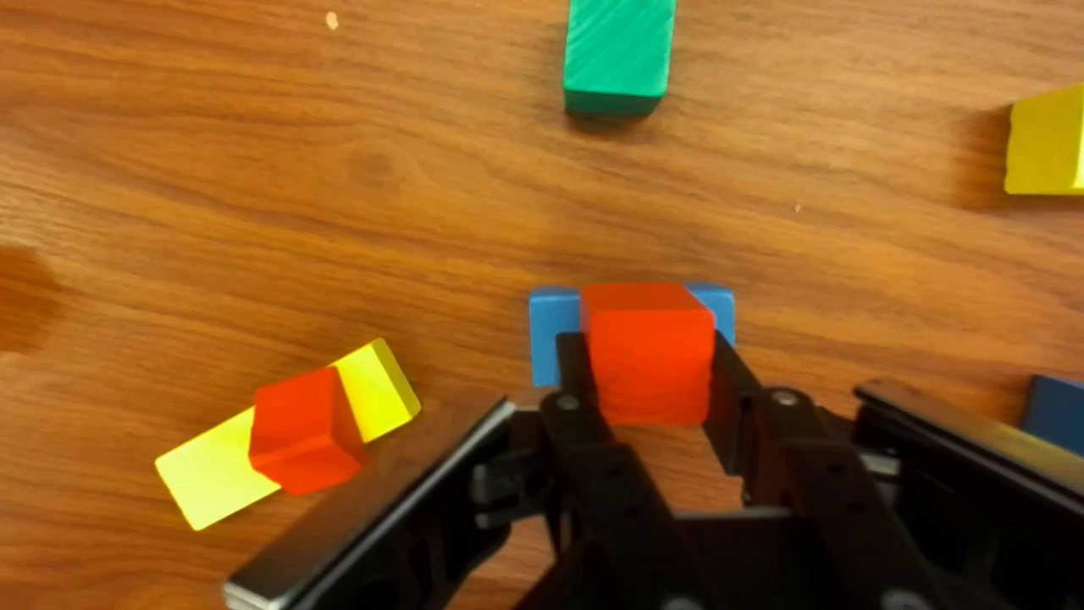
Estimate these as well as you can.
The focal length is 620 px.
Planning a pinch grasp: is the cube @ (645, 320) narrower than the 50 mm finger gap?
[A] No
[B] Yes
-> B
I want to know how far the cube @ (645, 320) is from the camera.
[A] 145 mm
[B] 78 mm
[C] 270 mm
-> A
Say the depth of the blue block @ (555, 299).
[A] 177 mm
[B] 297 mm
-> A
